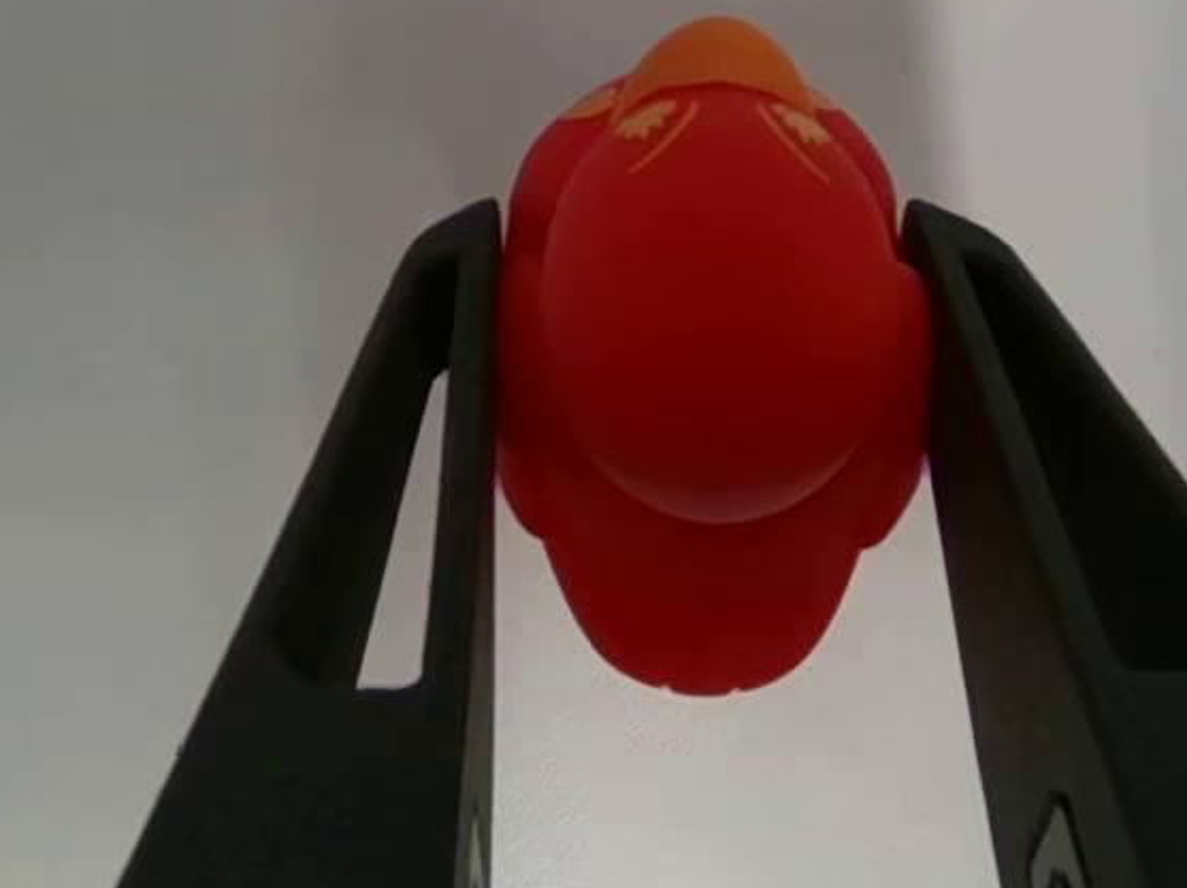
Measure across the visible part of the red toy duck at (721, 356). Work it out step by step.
True size ≈ 3.3 cm
Edge pixels: (499, 356), (928, 356)
Apparent size = 928 − 499 = 429 px
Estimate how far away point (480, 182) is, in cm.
15.0
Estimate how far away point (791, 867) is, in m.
0.155
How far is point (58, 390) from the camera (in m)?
0.144
